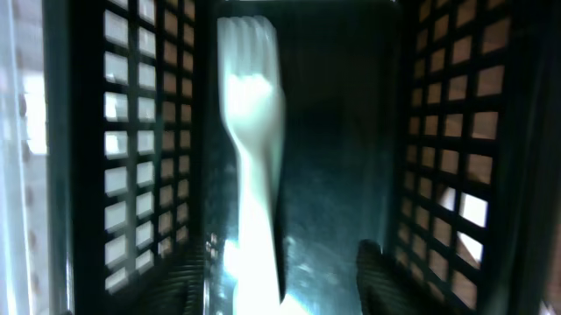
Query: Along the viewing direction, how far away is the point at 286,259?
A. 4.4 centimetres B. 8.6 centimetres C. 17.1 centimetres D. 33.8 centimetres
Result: C. 17.1 centimetres
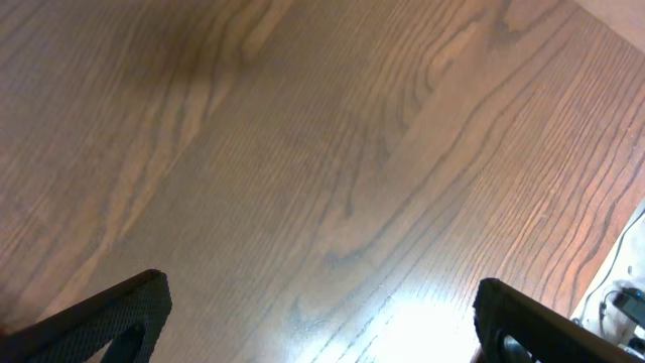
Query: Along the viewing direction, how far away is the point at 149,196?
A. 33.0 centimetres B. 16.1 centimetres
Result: A. 33.0 centimetres
